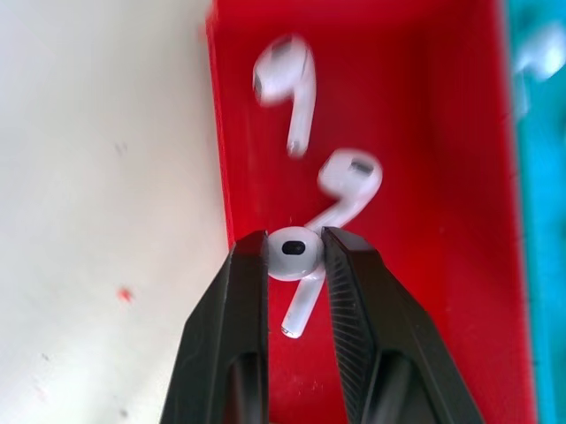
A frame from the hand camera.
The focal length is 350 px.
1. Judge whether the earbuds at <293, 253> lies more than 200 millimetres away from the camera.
No.
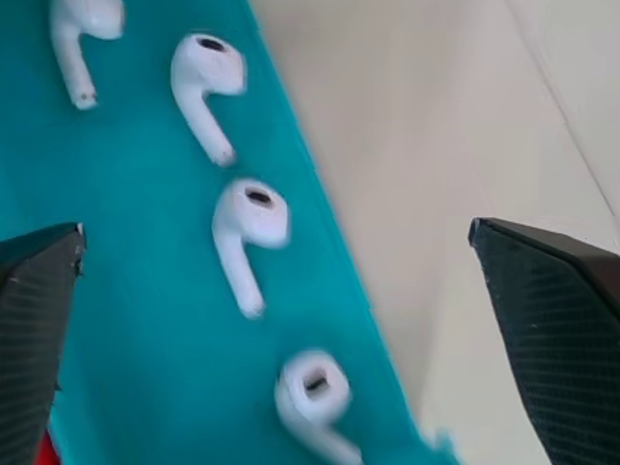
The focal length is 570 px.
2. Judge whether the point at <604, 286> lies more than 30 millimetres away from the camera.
Yes.
